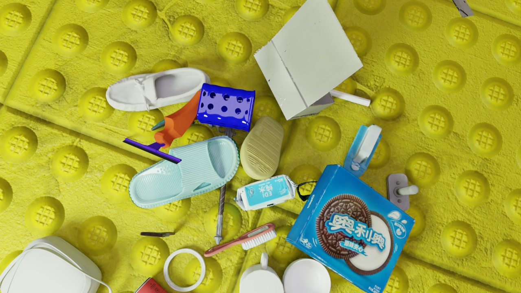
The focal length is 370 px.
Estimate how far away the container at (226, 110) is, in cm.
82.3
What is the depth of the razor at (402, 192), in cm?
84.0
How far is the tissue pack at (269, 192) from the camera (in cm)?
83.7
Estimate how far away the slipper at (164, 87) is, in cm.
88.4
